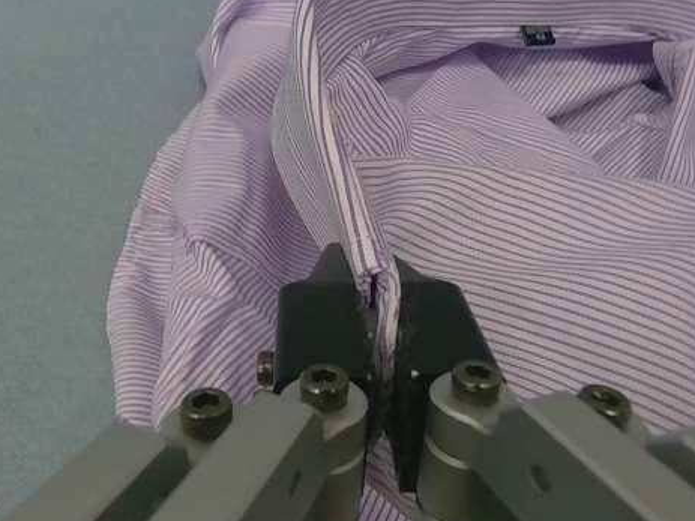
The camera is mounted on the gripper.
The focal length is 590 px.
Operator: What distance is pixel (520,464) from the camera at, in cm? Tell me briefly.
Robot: From where the picture was taken, pixel (520,464) is about 11 centimeters away.
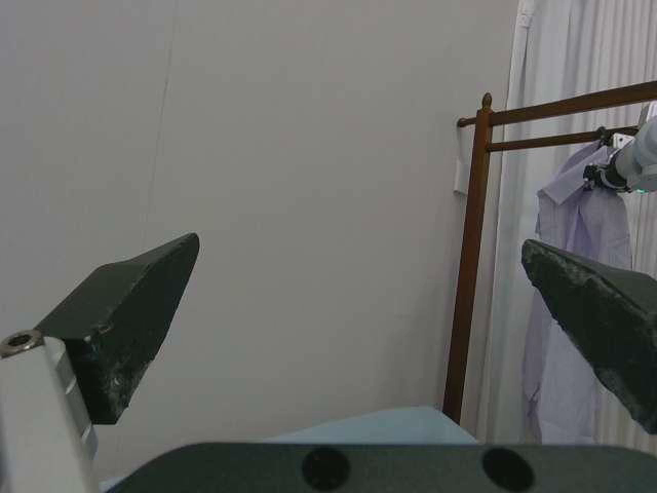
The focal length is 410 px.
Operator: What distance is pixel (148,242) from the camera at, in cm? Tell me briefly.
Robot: From where the picture was taken, pixel (148,242) is about 51 centimeters away.
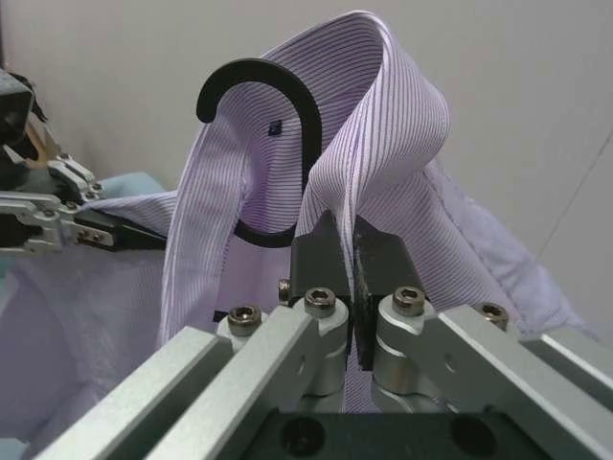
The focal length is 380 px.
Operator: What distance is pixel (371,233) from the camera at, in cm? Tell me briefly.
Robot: From where the picture was taken, pixel (371,233) is about 16 centimeters away.
